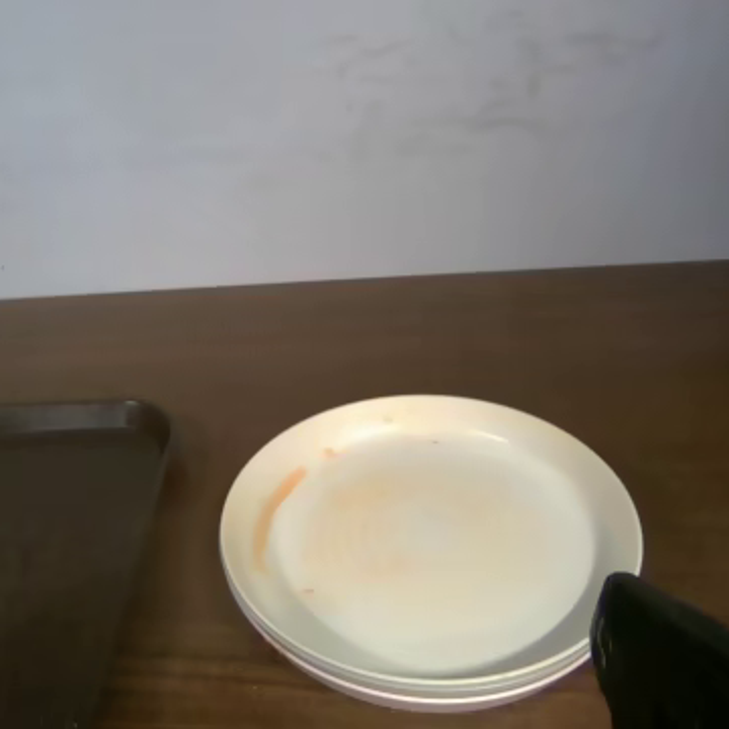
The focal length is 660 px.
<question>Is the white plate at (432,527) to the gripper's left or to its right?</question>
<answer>I'd say right.</answer>
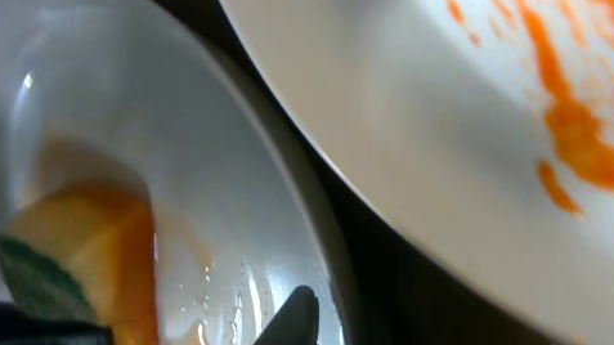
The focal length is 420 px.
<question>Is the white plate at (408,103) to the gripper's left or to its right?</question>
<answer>I'd say right.</answer>
